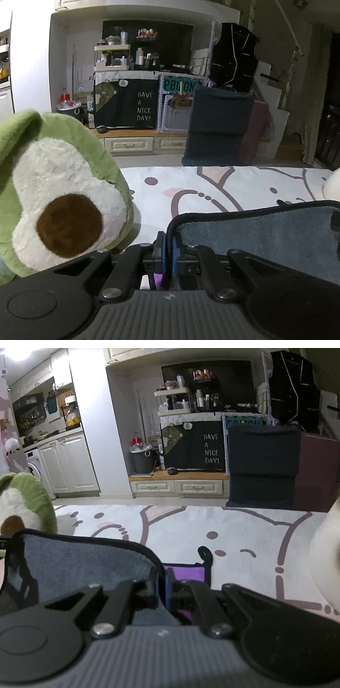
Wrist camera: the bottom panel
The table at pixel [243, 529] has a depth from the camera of 33.9 centimetres.
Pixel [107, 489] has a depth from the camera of 228.6 centimetres.
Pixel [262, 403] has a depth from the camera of 146.9 centimetres.
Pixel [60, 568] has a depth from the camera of 18.8 centimetres.
